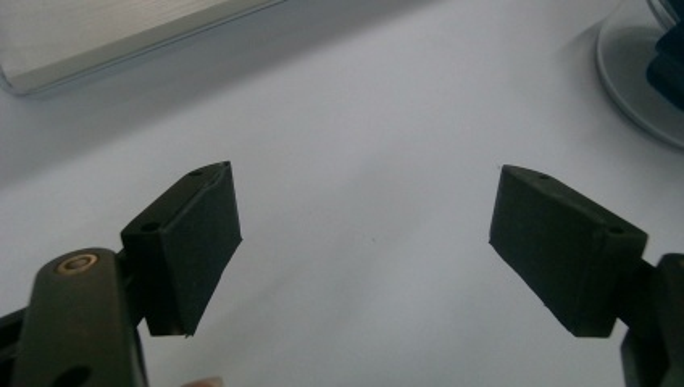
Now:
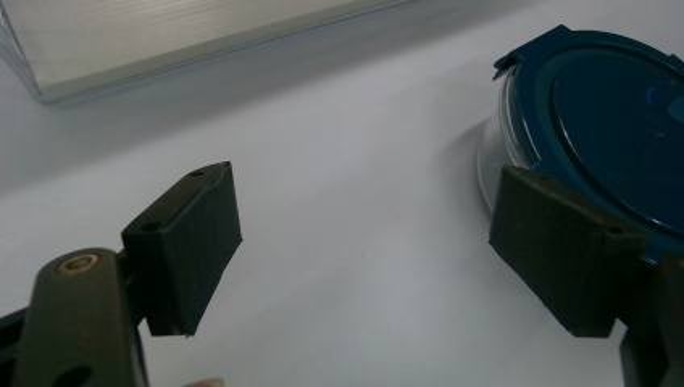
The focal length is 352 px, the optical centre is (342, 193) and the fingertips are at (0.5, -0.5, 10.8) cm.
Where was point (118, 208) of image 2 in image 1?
[111, 203]
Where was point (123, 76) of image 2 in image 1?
[100, 60]
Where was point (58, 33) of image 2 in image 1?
[24, 16]
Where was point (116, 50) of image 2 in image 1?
[90, 32]
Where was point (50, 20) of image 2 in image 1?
[14, 2]
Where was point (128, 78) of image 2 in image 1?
[106, 61]
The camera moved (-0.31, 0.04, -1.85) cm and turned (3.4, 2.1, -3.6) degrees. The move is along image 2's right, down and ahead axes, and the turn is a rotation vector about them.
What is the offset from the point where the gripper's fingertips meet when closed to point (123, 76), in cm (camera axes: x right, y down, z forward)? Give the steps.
Match in image 1: (100, 60)
Lens distortion: small
Corrected for the turn = (100, 60) rotated by (-3.4, -2.1, 3.6) degrees = (94, 65)
Shift in x = 94 - 123 = -29 px
Pixels from centre = 94 - 342 = -248 px
Depth = (focal length * move right - pixels from centre * move ahead) / shift = (352 * (-0.31) - (-248) * (-1.85)) / (-29) = (-109.12 - 458.8) / (-29) = -567.92 / (-29) = 19.6 cm
Right of the camera = (x - centre x) * depth / focal length = (123 - 342) * 19.6 / 352 = -12.2 cm
Down from the camera = (y - centre y) * depth / focal length = (76 - 193) * 19.6 / 352 = -6.5 cm
Offset = (right, down, depth) - fingertips = (-12.2, -6.5, 19.6) - (0.5, -0.5, 10.8) = (-12.7, -6.0, 8.8) cm
Would the fingertips close on that exact spot? no
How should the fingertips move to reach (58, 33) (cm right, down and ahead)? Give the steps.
Match in image 1: (24, 16)
Lens distortion: small
Corrected for the turn = (24, 16) rotated by (-3.4, -2.1, 3.6) degrees = (21, 16)
Shift in x = 21 - 58 = -37 px
Pixels from centre = 21 - 342 = -321 px
Depth = (focal length * move right - pixels from centre * move ahead) / shift = (352 * (-0.31) - (-321) * (-1.85)) / (-37) = (-109.12 - 593.85) / (-37) = -702.97 / (-37) = 19.0 cm
Right of the camera ≈ -15.5 cm
Down from the camera ≈ -8.8 cm
Offset = (right, down, depth) - fingertips = (-15.5, -8.8, 19.0) - (0.5, -0.5, 10.8) = (-16.0, -8.3, 8.2) cm
Would the fingertips close on that exact spot? no
